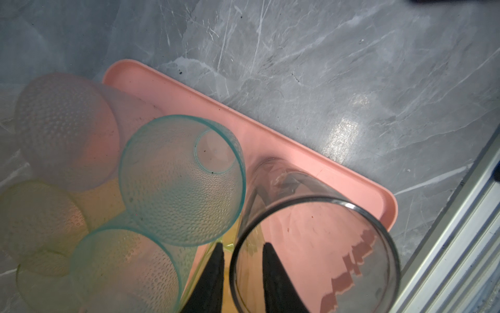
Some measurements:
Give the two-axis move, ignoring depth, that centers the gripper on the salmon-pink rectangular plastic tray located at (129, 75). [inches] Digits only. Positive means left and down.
[5.3, -2.8]

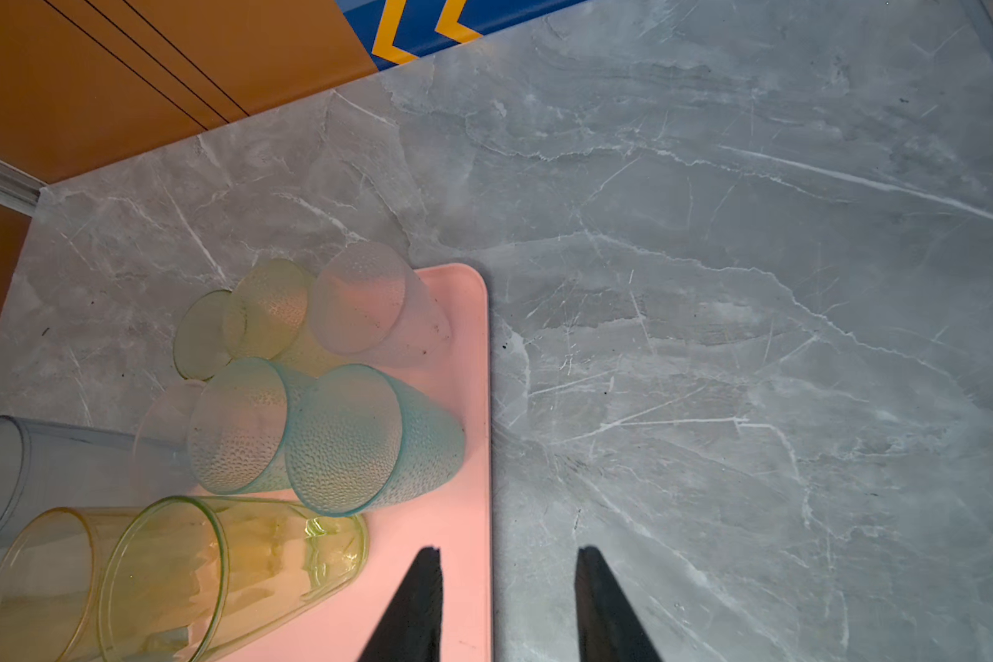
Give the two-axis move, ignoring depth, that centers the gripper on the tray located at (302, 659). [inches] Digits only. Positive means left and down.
[6.6, 10.7]

